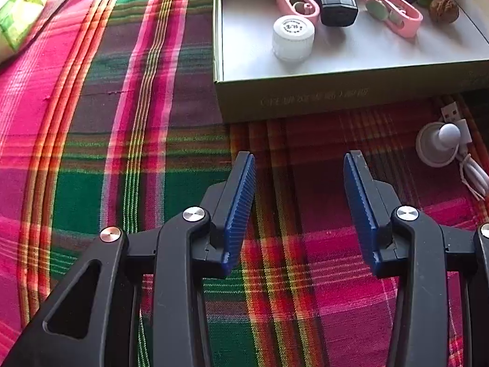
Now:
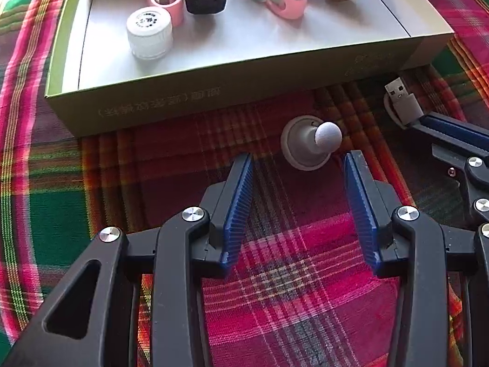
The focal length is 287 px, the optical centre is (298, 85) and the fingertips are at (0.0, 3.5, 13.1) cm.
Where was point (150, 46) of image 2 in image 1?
[296, 49]
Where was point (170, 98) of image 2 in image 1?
[326, 94]
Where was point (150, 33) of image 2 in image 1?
[298, 38]
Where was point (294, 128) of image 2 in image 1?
[429, 128]
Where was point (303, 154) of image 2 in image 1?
[432, 151]
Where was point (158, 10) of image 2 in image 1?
[301, 19]
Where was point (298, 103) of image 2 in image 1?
[419, 108]
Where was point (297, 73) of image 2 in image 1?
[417, 83]
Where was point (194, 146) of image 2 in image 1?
[339, 138]
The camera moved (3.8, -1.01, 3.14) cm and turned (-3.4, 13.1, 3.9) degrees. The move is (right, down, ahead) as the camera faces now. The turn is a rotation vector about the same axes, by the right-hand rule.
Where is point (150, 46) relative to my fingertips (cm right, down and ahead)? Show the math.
Match in image 1: (296, 49)
Lens distortion: too large to triangulate
Depth: about 14.2 cm
Right of the camera: about -8.1 cm
Down from the camera: about -2.2 cm
Offset = (right, down, depth) - fingertips = (-8.1, -2.2, 14.2) - (0.0, 3.5, 13.1) = (-8.1, -5.7, 1.1) cm
Is that point where the fingertips would close? no
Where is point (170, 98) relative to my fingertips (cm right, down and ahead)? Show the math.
Match in image 1: (326, 94)
Lens distortion: too large to triangulate
Depth: about 11.9 cm
Right of the camera: about -5.7 cm
Down from the camera: about 0.6 cm
Offset = (right, down, depth) - fingertips = (-5.7, 0.6, 11.9) - (0.0, 3.5, 13.1) = (-5.7, -2.9, -1.2) cm
Is that point where the fingertips would close? no
